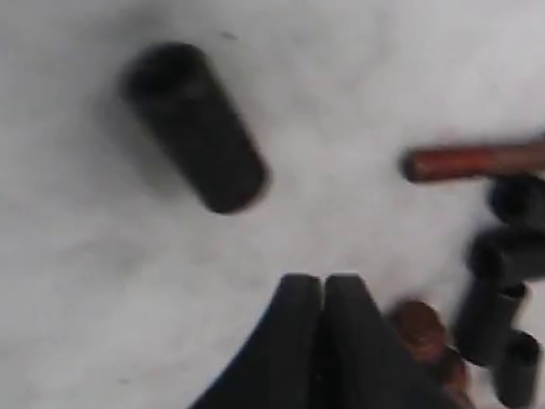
1. quick check: the spot at pixel x=347, y=225 or the spot at pixel x=155, y=97 closer to cam?
the spot at pixel x=155, y=97
2. Depth of the spot at pixel x=415, y=304 from the viewer? (Unit: centimeters)
22.8cm
3. Give me the range from the camera to the spot at pixel x=189, y=398. (Unit: centimeters)
20.8cm
4. Estimate how far from the lens the spot at pixel x=89, y=231 is. (Unit: centimeters)
15.5cm
5. the spot at pixel x=216, y=26 further than 10cm from cam
yes
6. So how far away from us is the spot at pixel x=245, y=37 in this picture? (Unit: centimeters)
14.4cm
7. Distance between the spot at pixel x=245, y=37 and the spot at pixel x=347, y=225 please
(Unit: centimeters)
7.3cm
